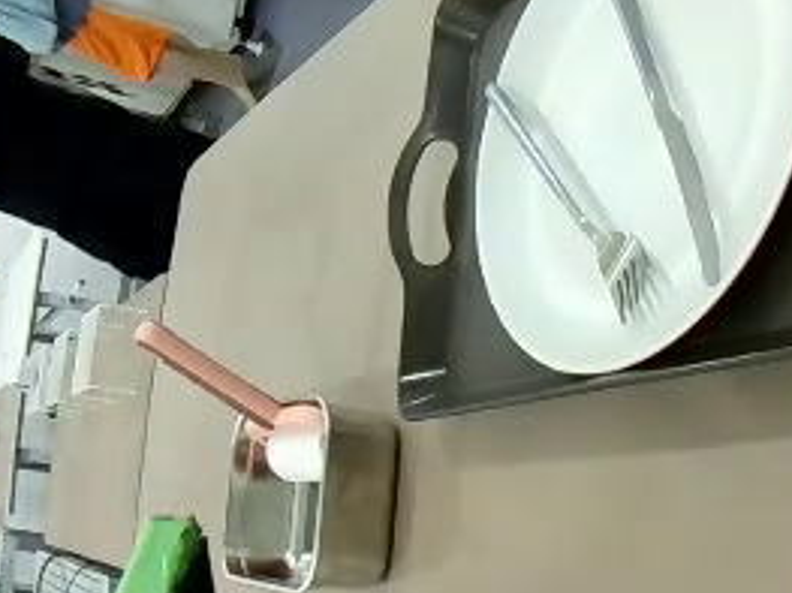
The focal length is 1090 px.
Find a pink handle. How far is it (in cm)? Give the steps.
Location: (188, 359)
Edge pixels: (140, 329), (276, 418)
Span in the image = sqrt((276 - 140)^2 + (418 - 329)^2) = 163 px
Actual span ≈ 10.8 cm
Distance = focal length * actual span / span in the image = 1090 * 10.8 / 163 = 72.2 cm
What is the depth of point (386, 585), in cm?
66.4
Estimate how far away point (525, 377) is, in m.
0.577
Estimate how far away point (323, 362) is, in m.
0.821
